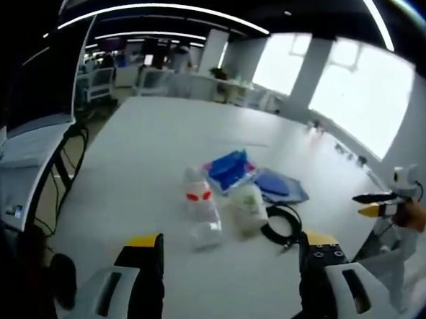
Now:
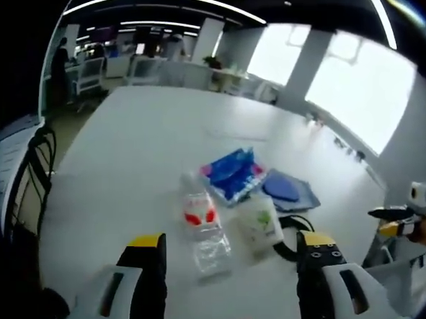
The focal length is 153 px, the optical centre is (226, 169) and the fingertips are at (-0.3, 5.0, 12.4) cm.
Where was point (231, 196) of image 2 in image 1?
[226, 188]
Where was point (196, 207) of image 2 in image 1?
[196, 194]
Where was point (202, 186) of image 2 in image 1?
[202, 178]
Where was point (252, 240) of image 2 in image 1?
[240, 218]
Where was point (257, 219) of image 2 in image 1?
[244, 202]
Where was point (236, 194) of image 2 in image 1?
[231, 186]
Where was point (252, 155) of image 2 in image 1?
[245, 155]
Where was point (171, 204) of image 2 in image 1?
[175, 193]
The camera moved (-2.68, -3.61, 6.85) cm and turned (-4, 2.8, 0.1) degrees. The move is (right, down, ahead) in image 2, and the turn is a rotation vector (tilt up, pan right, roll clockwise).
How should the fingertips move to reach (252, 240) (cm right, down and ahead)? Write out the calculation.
Same point in image 1: (240, 218)
Lens distortion: too large to triangulate
Depth ≈ 22.1 cm
Right of the camera ≈ 4.1 cm
Down from the camera ≈ 11.1 cm
From the fingertips = (right, down, depth) − fingertips = (4.1, 11.1, 22.1) − (-0.3, 5.0, 12.4) = (4.4, 6.1, 9.7) cm
Between the fingers? no
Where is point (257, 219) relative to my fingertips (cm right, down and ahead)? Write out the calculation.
Same point in image 1: (244, 202)
Lens distortion: too large to triangulate
Depth ≈ 22.6 cm
Right of the camera ≈ 4.9 cm
Down from the camera ≈ 7.8 cm
From the fingertips = (right, down, depth) − fingertips = (4.9, 7.8, 22.6) − (-0.3, 5.0, 12.4) = (5.2, 2.8, 10.2) cm
Between the fingers? no
